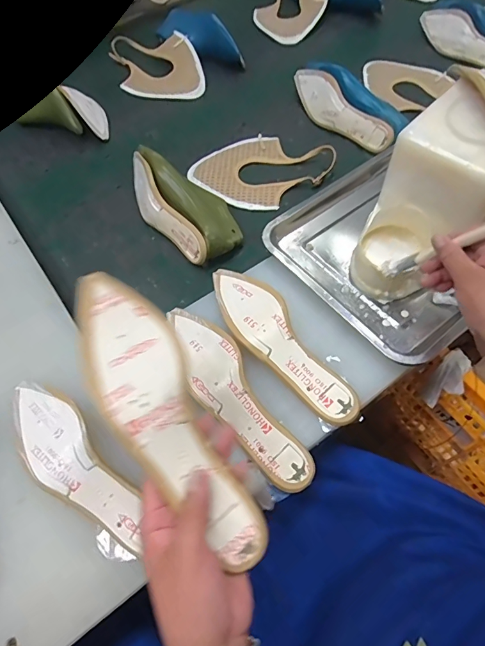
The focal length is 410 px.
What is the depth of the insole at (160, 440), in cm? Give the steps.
Opposite edges: (92, 272), (240, 573)
Physical size ≈ 26.6 cm
Apparent size = √((240 - 92)² + (573 - 272)²) = 335 px
Depth = focal length × physical size / apparent size = 410 × 26.6 / 335 = 32.6 cm
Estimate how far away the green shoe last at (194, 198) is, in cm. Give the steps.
Opposite edges: (133, 154), (237, 247)
Physical size ≈ 23.2 cm
Apparent size = √((237 - 133)² + (247 - 154)²) = 140 px
Depth = focal length × physical size / apparent size = 410 × 23.2 / 140 = 67.9 cm
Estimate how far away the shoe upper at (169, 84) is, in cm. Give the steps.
Opposite edges: (110, 57), (199, 57)
Physical size ≈ 20.1 cm
Apparent size = 199 - 110 = 89 px
Depth = focal length × physical size / apparent size = 410 × 20.1 / 89 = 92.6 cm
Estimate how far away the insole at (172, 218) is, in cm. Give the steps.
Opposite edges: (132, 162), (206, 260)
Physical size ≈ 20.1 cm
Apparent size = √((206 - 132)² + (260 - 162)²) = 123 px
Depth = focal length × physical size / apparent size = 410 × 20.1 / 123 = 67.0 cm
